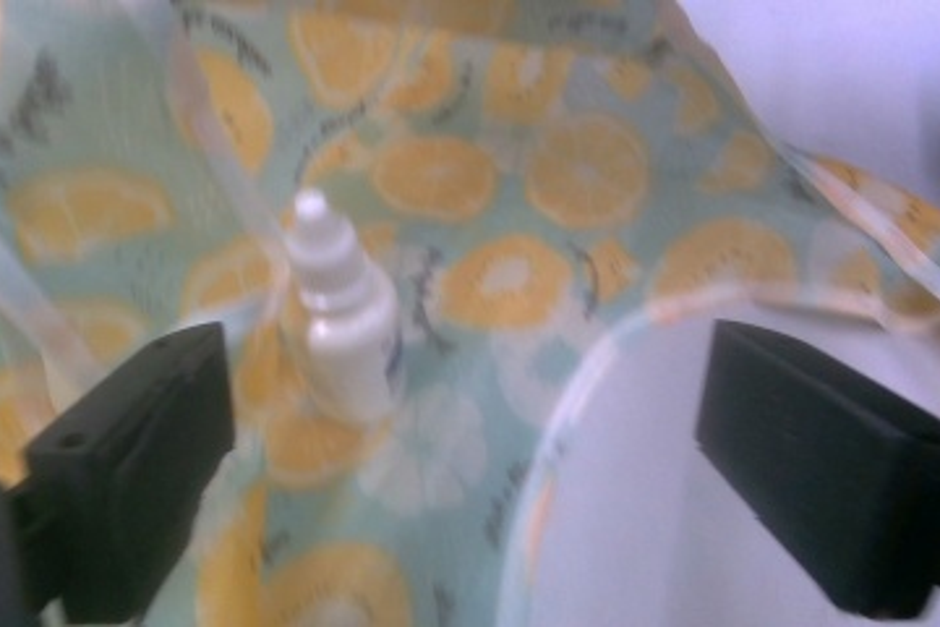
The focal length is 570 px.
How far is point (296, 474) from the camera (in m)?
0.164
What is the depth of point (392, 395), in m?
0.171
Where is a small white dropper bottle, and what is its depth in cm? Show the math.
Location: (340, 325)
Edge pixels: (308, 312), (395, 294)
Size in pixels = √((395 - 308)² + (312 - 294)²) = 89 px
Real size ≈ 2.3 cm
Depth = focal length × real size / size in pixels = 570 × 2.3 / 89 = 14.7 cm
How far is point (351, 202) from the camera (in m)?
0.225
